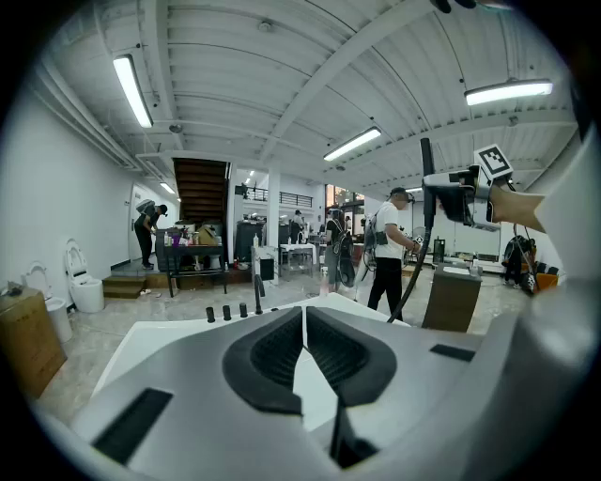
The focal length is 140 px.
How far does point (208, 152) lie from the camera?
217.8 centimetres

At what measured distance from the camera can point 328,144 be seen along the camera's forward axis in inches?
95.59

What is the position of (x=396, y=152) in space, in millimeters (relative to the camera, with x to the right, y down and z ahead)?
(1824, -1646, 2126)

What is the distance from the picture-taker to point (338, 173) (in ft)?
12.25

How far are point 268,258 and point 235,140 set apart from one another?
2.37 m

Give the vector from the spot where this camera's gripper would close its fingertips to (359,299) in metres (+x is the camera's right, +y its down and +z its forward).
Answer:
(0.994, 0.968, 2.095)

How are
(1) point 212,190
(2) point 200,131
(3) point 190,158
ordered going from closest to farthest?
(2) point 200,131 → (3) point 190,158 → (1) point 212,190

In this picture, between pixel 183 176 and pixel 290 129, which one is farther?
pixel 183 176

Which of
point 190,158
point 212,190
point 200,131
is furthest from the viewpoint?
point 212,190

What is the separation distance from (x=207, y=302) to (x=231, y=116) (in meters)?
2.87

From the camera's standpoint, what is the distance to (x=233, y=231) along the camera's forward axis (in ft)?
10.59

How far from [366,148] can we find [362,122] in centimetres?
81.0

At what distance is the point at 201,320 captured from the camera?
0.65m

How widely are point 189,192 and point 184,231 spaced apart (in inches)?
59.02

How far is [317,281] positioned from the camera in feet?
10.10

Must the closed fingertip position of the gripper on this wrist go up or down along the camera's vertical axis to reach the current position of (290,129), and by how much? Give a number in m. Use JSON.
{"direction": "up", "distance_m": 1.913}

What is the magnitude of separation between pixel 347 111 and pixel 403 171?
2.63m

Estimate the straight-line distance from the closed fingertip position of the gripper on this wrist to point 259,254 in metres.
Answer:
2.51

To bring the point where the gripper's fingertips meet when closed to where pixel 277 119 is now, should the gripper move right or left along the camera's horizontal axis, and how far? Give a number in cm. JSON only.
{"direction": "left", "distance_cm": 36.0}

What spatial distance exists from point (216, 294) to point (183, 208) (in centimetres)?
299.8

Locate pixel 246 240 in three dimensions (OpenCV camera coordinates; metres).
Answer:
(-1.179, 0.034, 2.987)

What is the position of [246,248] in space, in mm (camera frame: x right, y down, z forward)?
(-1180, 199, 2987)

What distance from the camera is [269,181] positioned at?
2982mm

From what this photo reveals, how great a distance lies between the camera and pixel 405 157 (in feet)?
8.05

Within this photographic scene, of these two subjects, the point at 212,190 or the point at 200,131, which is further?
the point at 212,190

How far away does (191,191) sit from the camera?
3.11 meters

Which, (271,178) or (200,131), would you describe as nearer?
(200,131)
